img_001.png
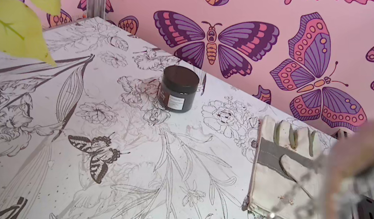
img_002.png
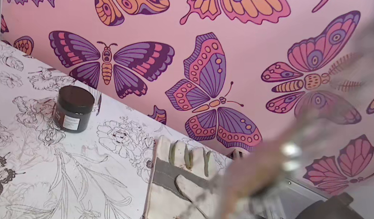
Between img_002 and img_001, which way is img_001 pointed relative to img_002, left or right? left
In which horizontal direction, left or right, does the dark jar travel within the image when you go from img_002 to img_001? right
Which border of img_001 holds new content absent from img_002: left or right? left
